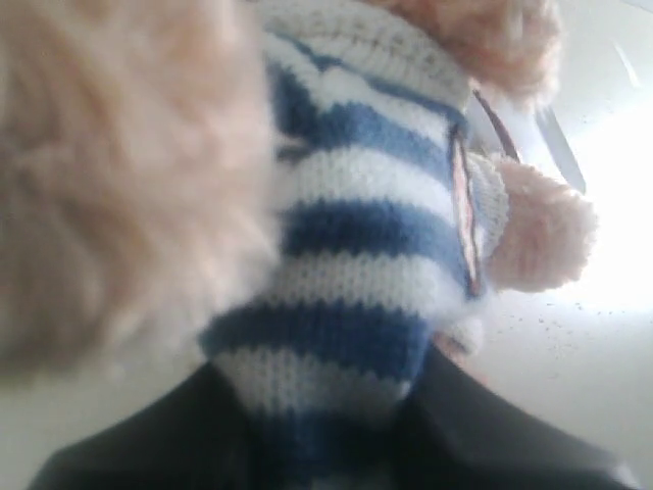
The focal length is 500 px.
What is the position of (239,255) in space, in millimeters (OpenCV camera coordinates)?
(-14, 6, 85)

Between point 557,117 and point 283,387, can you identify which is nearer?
point 283,387

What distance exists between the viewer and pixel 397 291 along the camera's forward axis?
0.08 metres

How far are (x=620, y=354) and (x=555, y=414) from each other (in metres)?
0.13

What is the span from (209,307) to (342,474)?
1.41 inches

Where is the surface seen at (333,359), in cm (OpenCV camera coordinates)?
(0.1, 2.3, 8.3)

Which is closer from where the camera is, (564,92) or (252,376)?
(252,376)

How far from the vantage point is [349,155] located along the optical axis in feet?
0.28

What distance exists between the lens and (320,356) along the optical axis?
0.08m

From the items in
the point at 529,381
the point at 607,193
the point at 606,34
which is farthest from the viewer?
the point at 606,34

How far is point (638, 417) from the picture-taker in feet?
1.41

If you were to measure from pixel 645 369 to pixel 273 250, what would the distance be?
20.06 inches

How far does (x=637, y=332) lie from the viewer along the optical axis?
489mm

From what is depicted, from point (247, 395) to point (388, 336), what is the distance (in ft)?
0.08

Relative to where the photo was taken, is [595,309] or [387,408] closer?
[387,408]

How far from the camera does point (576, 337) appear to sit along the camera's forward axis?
1.391 feet

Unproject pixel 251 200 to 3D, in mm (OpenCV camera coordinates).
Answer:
(-12, -4, 86)

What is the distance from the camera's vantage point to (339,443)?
8.5 cm

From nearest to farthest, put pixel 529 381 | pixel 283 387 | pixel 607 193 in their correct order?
pixel 283 387
pixel 529 381
pixel 607 193

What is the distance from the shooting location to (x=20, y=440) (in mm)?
199

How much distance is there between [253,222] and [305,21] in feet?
0.14

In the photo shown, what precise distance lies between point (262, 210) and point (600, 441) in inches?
16.17

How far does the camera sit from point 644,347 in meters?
0.49
